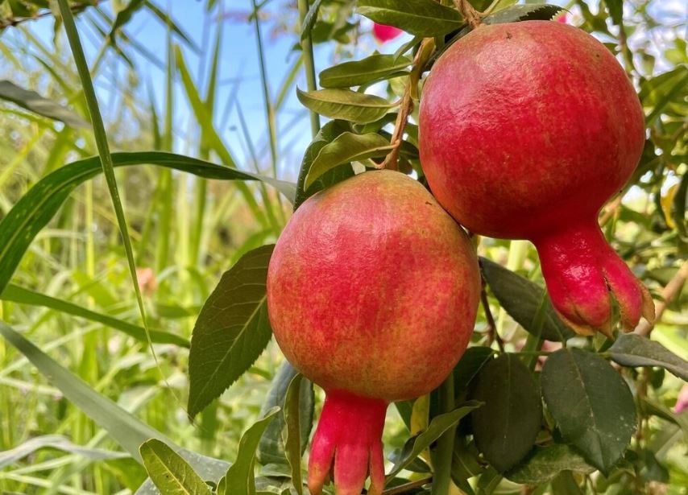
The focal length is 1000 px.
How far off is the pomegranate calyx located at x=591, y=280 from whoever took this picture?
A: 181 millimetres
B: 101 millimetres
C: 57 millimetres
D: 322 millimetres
D
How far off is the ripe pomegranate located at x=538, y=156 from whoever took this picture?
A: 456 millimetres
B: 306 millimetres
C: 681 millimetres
B
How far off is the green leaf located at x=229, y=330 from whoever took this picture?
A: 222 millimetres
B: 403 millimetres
B
